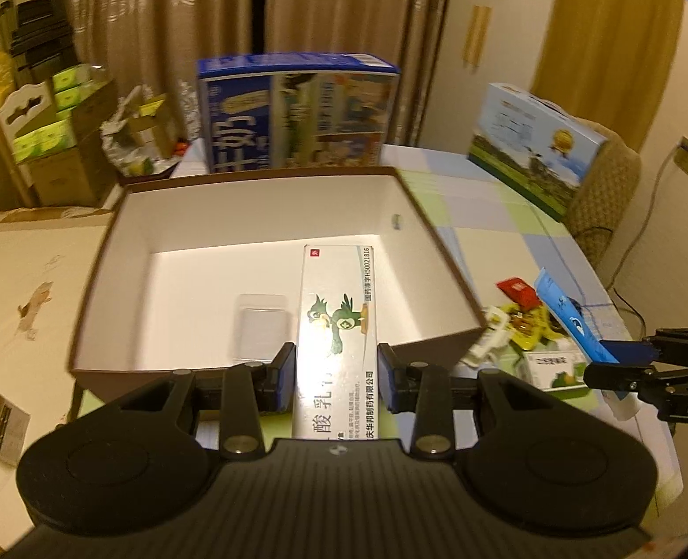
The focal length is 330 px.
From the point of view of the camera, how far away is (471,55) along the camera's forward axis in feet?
2.772

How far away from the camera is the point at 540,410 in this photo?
0.209ft

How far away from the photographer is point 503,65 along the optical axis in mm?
703

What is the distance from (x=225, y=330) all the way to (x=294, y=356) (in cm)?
23.7

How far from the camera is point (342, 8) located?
1049 millimetres

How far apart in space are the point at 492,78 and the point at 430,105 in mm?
592

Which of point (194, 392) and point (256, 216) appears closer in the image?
point (194, 392)

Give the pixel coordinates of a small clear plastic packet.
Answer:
(262, 316)

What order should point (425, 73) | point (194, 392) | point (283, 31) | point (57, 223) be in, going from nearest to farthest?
point (194, 392)
point (57, 223)
point (283, 31)
point (425, 73)

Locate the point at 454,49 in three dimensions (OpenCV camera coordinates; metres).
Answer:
(0.437, -0.893, 0.999)

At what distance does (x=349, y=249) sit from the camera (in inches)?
6.97

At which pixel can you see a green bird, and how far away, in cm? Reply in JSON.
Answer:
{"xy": [339, 316], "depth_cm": 15.6}

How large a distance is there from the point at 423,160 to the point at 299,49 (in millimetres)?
1020

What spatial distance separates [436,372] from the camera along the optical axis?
0.098 metres

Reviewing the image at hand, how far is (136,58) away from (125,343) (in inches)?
62.95

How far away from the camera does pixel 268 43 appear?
116.0cm

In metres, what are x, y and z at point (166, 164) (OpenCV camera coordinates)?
(-0.603, -0.387, 0.951)

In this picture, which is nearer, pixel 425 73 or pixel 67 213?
pixel 67 213

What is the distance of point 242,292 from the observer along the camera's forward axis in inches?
15.25
